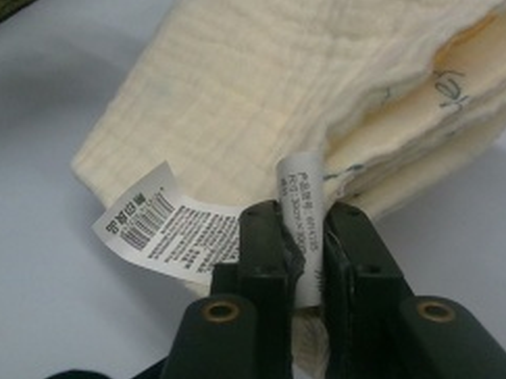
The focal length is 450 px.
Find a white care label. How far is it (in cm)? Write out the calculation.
Position in the image: (298, 171)
Opposite edges: (298, 155), (311, 304)
Size in pixels = sqrt((311 - 298)**2 + (304 - 155)**2) = 150 px
Real size ~ 3.1 cm
Depth = focal length * real size / size in pixels = 450 * 3.1 / 150 = 9.3 cm
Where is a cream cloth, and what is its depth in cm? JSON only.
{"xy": [375, 61], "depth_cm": 11.9}
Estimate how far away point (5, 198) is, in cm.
22.8
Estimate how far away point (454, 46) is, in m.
0.113
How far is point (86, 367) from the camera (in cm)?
17.3
